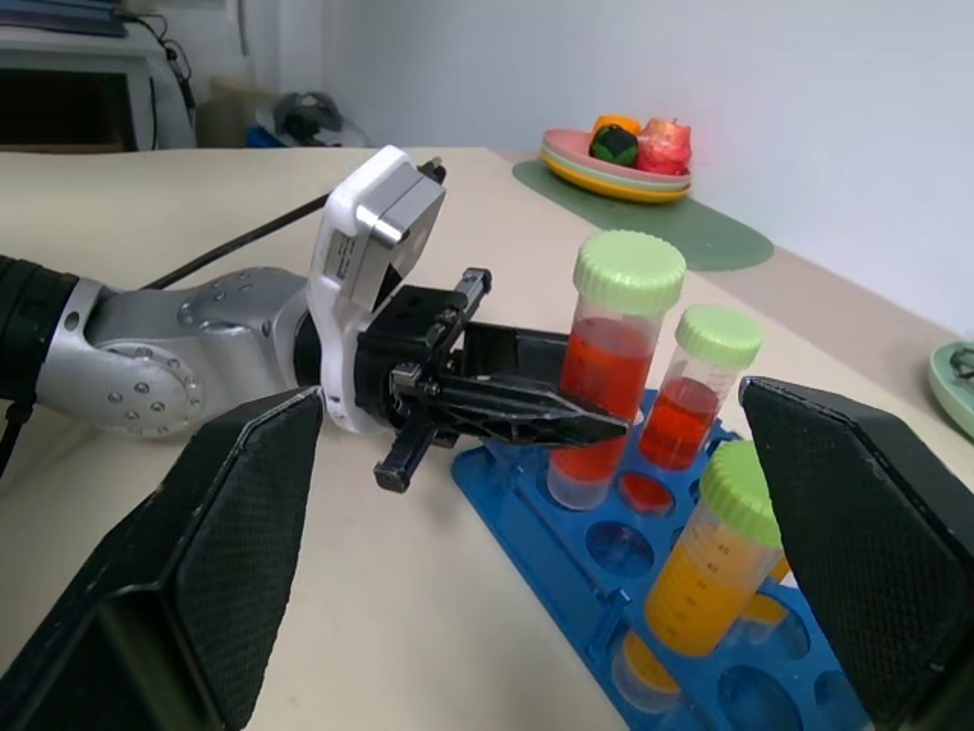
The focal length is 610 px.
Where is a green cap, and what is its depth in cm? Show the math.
Pixel: (630, 273)
Endpoints: (578, 260), (681, 286)
Size in the image = √((681 - 578)² + (286 - 260)²) = 106 px
Actual size ≈ 3.5 cm
Depth = focal length · actual size / size in the image = 610 · 3.5 / 106 = 20.1 cm
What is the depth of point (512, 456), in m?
0.273
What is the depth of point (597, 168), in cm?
71.5
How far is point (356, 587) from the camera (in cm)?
25.7
